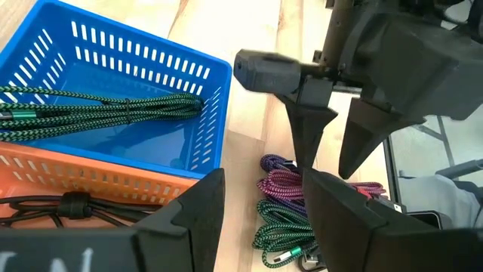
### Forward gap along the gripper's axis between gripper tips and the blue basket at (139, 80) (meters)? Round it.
0.15 m

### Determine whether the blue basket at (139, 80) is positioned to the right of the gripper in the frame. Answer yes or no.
no

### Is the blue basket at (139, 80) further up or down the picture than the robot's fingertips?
up

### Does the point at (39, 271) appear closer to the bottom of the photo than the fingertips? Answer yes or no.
yes

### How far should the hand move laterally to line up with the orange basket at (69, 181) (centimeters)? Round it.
13 cm to the left

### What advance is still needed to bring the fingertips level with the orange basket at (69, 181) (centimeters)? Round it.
5 cm

